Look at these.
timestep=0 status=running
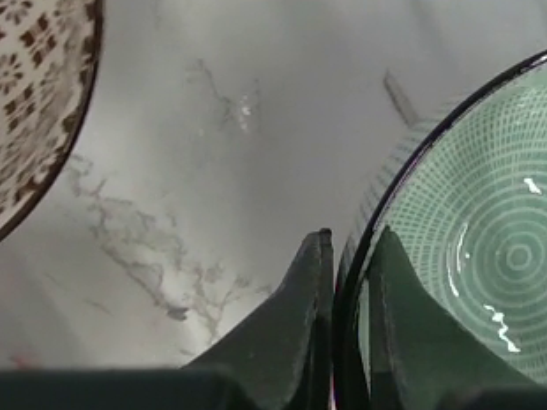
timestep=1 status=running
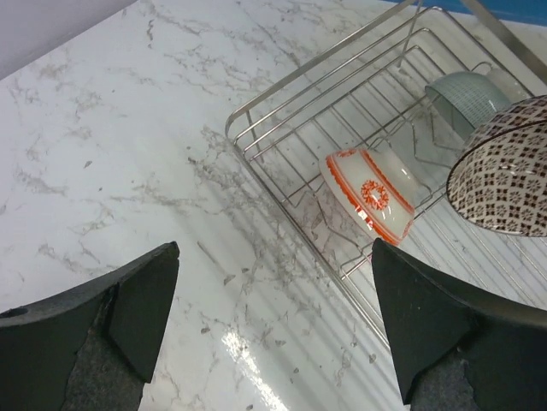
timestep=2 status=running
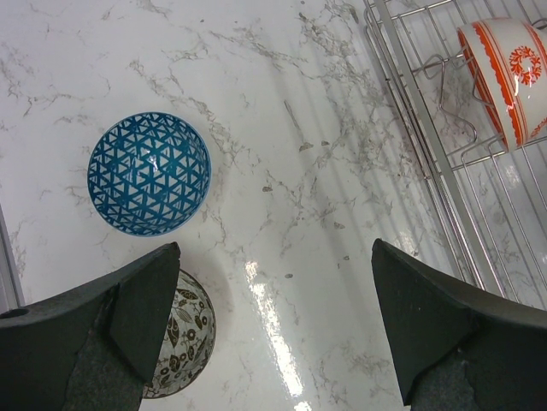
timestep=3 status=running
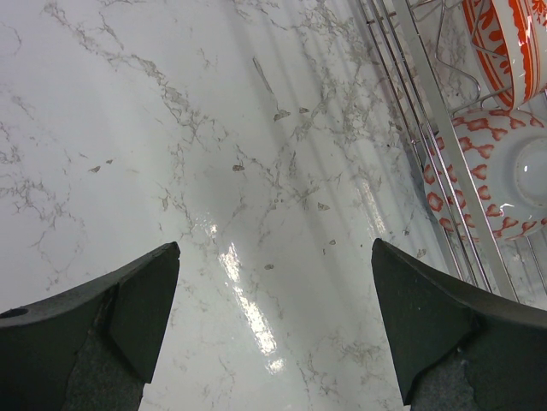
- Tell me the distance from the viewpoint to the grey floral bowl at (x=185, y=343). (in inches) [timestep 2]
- 13.1 in from the camera.
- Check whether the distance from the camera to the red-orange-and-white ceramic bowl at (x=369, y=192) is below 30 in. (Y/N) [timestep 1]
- Y
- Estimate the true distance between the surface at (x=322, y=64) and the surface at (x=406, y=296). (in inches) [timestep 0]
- ~3.5 in
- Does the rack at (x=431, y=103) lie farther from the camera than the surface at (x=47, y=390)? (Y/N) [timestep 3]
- Y
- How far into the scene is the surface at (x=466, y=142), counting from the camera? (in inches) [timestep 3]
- Depth: 10.0 in.
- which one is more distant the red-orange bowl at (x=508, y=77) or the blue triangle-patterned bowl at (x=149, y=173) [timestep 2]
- The blue triangle-patterned bowl is the farther one.
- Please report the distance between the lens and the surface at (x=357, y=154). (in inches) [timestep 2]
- 14.2 in from the camera.
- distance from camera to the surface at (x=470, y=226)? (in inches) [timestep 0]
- Roughly 6.5 in.
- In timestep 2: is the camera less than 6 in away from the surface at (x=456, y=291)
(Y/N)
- Y
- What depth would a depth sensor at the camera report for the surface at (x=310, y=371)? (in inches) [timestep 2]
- Somewhere near 13.3 in.
